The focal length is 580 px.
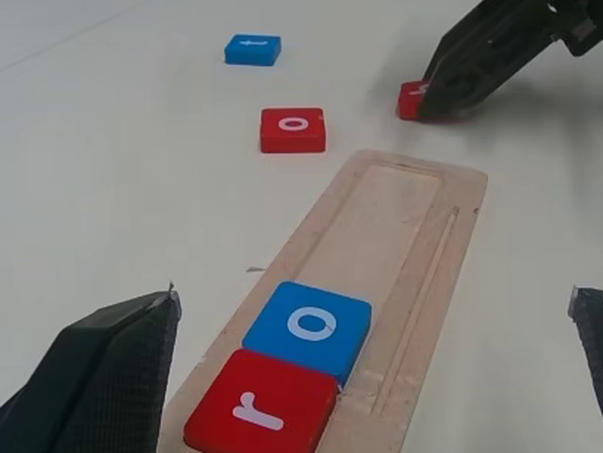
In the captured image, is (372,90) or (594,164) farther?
(372,90)

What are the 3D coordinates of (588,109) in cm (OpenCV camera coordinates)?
(17.3, -7.0, 34.2)

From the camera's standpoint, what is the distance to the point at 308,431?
0.508 ft

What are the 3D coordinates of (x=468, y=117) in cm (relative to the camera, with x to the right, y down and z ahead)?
(9.8, -6.4, 33.7)

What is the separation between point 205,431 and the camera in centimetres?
15.5

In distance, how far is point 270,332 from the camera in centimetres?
18.5

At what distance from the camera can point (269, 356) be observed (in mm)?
175

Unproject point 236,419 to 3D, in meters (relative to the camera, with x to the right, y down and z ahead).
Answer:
(-0.017, 0.052, 0.158)

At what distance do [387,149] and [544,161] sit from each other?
82 mm

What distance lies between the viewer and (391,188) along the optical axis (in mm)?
272

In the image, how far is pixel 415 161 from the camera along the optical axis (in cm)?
29.3

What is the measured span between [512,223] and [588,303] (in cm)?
16.9

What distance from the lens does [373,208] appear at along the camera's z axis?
25.9 cm

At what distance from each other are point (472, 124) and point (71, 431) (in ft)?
0.994

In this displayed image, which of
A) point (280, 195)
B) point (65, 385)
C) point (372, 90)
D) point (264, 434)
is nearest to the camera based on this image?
point (65, 385)

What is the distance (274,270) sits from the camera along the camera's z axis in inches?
8.87

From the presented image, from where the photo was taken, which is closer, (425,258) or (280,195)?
(425,258)

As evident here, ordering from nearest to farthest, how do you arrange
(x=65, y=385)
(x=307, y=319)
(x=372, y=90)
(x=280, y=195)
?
(x=65, y=385) < (x=307, y=319) < (x=280, y=195) < (x=372, y=90)

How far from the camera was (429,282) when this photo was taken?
21.9 centimetres

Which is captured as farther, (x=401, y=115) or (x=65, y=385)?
(x=401, y=115)

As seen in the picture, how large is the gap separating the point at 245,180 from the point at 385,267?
0.315ft

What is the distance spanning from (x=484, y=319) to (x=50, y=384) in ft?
0.552

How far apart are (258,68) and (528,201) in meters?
0.211
